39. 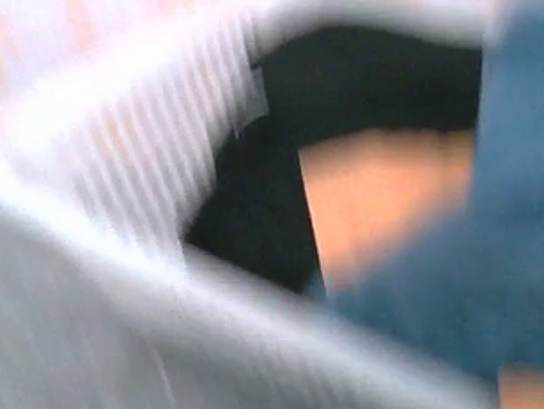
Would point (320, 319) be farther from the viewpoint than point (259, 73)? no
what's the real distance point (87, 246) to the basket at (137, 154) approx. 12.2 centimeters
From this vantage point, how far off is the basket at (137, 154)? approx. 38.2 centimeters
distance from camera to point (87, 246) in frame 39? approx. 26.7 centimeters
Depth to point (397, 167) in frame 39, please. approx. 32.9 centimeters
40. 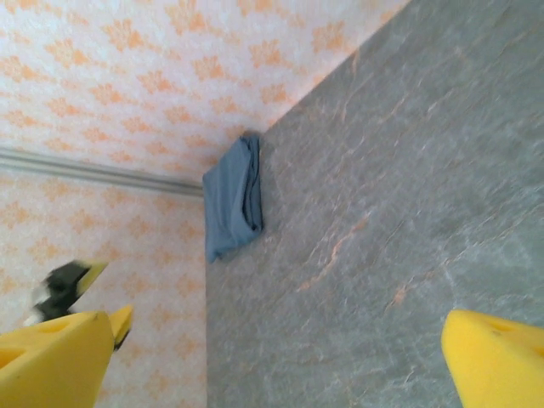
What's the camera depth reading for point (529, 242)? approx. 27.3 centimeters
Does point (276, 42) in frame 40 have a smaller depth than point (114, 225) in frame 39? no
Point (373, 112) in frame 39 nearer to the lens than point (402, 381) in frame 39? no
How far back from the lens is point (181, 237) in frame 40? approx. 86.9 centimeters
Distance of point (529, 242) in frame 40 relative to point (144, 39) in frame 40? approx. 50.5 centimeters
